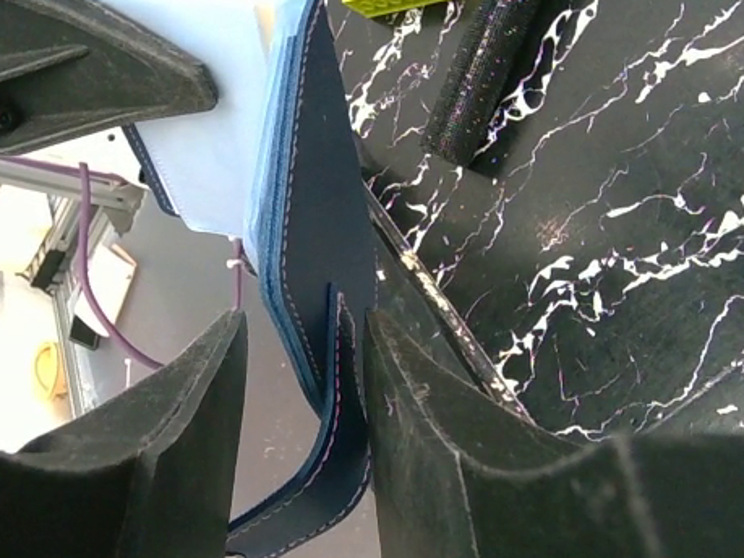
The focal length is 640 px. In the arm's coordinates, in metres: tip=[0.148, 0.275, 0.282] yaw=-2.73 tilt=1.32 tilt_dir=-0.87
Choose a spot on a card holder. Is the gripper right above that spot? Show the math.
Card holder: pixel (318, 151)
Where the gripper would land: (711, 390)
Error right in the image ≈ 0.017 m, ignoring height (the point only appears left of the landing spot because of the viewpoint)
Error up in the image ≈ 0.034 m
Image right, in the arm's axes = (cos(yaw), sin(yaw)) = (cos(-2.73), sin(-2.73)) = (-0.916, -0.400)
Image up, in the arm's axes = (-sin(yaw), cos(yaw)) = (0.400, -0.916)
Move = error right * image right + error up * image up = 0.017 * (-0.916, -0.400) + 0.034 * (0.400, -0.916) = (-0.002, -0.038) m
Goal = tip + move = (0.148, 0.275) + (-0.002, -0.038) = (0.146, 0.237) m
Length of the move = sqrt((-0.002)^2 + (-0.038)^2) = 0.038 m
Lined up (within 0.02 m)? 0.038 >= 0.02, so no
